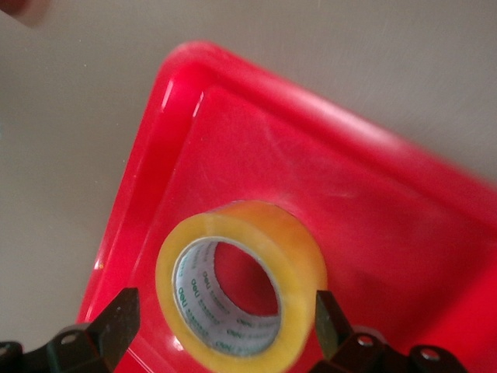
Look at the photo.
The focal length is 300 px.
Forward distance along the gripper's pointing direction, fingertips to the tape located at x=230, y=339? Report lengths in centimeters.
Answer:
Along where the gripper points, the separation between its tips and the tape located at x=230, y=339 is 3.9 cm.
how far sideways is the tape located at x=230, y=339 from the tool tip
Report lengths in centimeters.
Answer:
To be in line with the tape located at x=230, y=339, the fingertips should slide 0.3 cm left.
In the wrist image, what vertical offset does the tape located at x=230, y=339 have from the end effector's pointing axis? Report lengths in centimeters.
Answer:
To bring the jaws onto the tape located at x=230, y=339 vertically in the wrist view, the gripper should travel 5.1 cm down.
